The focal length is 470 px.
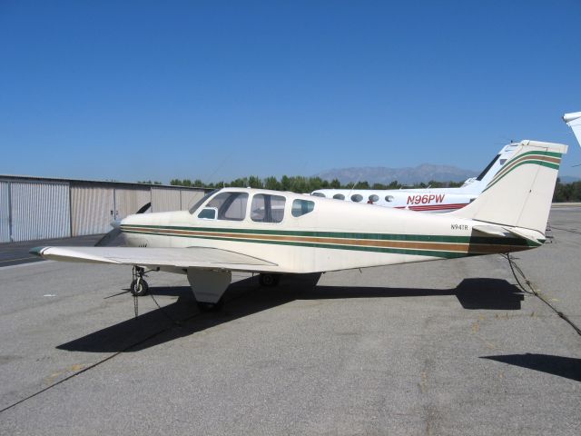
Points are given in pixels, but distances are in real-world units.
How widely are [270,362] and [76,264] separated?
1040 cm

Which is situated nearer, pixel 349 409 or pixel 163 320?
pixel 349 409

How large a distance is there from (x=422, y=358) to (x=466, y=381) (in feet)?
2.42

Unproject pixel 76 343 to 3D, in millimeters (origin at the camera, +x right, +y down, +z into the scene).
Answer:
(-2731, 1606, 5969)

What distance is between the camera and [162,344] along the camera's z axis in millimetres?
5895

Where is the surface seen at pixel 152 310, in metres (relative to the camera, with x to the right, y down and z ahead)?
(-2.28, 1.52, 7.70)

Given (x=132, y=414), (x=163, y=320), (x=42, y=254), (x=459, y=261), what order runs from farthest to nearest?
(x=459, y=261)
(x=163, y=320)
(x=42, y=254)
(x=132, y=414)

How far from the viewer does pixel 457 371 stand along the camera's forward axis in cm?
478

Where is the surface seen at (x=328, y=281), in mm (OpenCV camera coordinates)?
(830, 1390, 10289)

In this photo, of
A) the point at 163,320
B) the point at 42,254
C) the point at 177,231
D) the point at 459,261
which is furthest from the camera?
the point at 459,261

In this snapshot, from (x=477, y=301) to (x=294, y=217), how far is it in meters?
3.43

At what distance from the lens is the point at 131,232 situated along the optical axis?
881 cm

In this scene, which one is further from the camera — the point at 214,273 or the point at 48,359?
the point at 214,273

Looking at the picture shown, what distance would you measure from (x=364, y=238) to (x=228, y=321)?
2.63 m

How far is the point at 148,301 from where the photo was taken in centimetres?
838

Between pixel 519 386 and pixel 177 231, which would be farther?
pixel 177 231

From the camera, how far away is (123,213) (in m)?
28.5

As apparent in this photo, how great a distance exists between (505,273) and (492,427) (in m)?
8.19

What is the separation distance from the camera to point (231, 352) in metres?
5.52

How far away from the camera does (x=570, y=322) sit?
6.45 meters

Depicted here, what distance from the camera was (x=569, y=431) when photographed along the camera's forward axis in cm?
349

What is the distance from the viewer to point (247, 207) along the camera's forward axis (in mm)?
8164

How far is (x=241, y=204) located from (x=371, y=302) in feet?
9.24
